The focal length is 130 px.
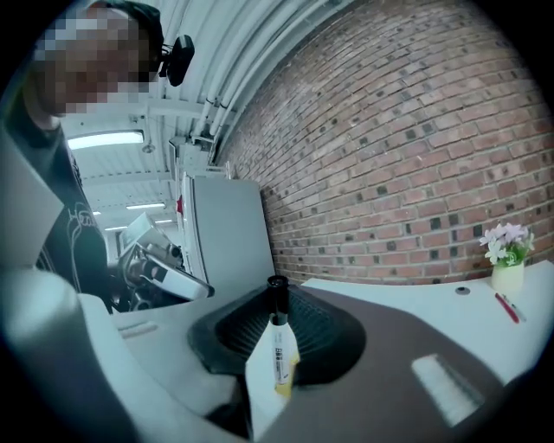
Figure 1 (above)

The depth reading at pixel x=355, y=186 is 53.4 cm.
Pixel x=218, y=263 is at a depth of 72.2 cm.
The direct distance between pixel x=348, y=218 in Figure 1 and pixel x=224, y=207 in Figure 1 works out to 72.4 cm.
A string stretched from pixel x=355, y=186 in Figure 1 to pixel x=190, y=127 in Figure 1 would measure 244.2 cm.
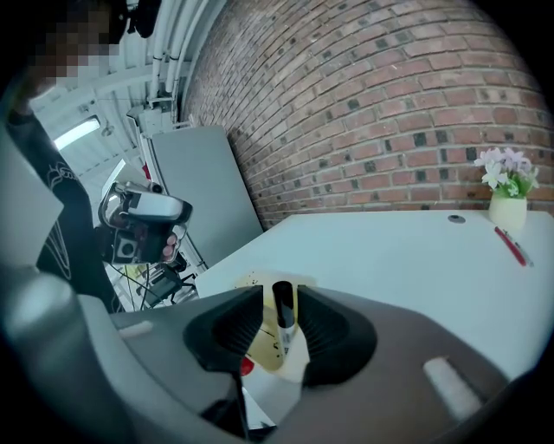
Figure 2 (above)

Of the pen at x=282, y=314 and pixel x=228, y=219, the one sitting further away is pixel x=228, y=219.
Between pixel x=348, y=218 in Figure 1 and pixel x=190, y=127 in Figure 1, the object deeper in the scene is pixel x=190, y=127 in Figure 1.
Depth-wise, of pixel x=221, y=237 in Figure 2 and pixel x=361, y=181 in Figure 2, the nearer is pixel x=361, y=181 in Figure 2.
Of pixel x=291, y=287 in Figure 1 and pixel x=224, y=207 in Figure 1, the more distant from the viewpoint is pixel x=224, y=207 in Figure 1.
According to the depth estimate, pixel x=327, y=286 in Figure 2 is 25.0 cm from the camera.
